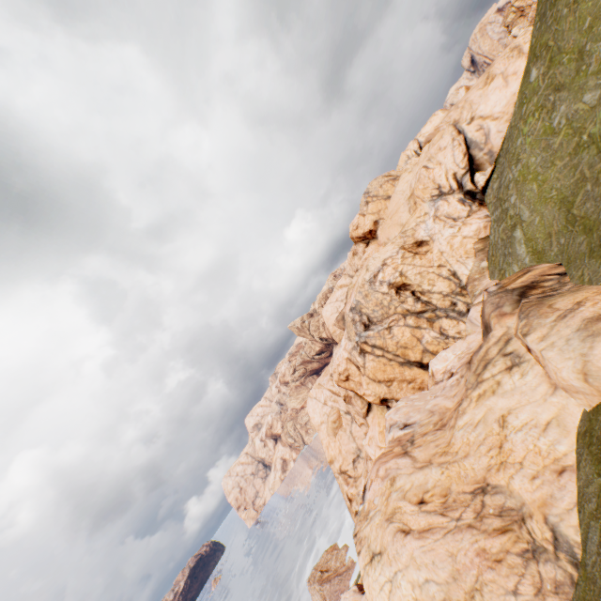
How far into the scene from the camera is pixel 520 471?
467 inches

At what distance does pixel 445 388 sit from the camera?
2162 cm

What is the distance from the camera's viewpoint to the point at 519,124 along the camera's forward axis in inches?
922

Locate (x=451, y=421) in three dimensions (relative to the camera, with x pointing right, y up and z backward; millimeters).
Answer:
(8707, -6971, -17359)

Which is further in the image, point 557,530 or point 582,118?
point 582,118

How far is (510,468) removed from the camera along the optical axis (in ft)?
40.2

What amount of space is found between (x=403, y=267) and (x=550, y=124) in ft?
59.5

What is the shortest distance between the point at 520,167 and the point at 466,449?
2043cm

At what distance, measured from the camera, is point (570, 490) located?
10148 mm

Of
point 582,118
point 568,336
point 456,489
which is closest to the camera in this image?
point 568,336

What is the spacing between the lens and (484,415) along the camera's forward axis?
15297 mm

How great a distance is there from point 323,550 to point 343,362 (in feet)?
140

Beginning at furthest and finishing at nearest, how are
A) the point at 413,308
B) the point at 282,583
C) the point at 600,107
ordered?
the point at 282,583
the point at 413,308
the point at 600,107

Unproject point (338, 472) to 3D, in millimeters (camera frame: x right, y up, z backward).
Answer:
(7586, -34370, -59938)

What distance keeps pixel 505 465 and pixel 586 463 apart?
2991 millimetres

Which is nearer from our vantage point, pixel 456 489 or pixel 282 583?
pixel 456 489

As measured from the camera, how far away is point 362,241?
5997 centimetres

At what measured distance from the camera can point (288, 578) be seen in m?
64.9

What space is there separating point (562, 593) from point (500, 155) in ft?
116

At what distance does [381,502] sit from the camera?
15398mm

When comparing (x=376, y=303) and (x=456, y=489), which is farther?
(x=376, y=303)

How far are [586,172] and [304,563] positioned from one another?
7829 centimetres

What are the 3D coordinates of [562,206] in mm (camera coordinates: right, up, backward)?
(15720, 5673, -18062)
